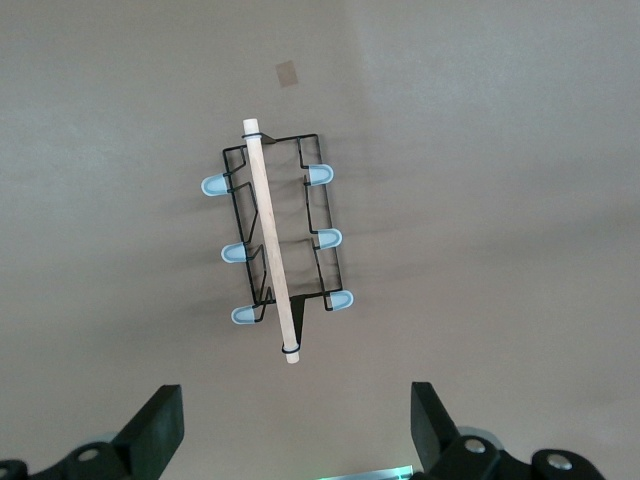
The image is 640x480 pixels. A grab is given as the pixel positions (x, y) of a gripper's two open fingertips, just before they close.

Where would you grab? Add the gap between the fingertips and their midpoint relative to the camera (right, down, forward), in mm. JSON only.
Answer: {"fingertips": [[316, 154], [316, 193]], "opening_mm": 41, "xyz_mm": [-7, -77, 425]}

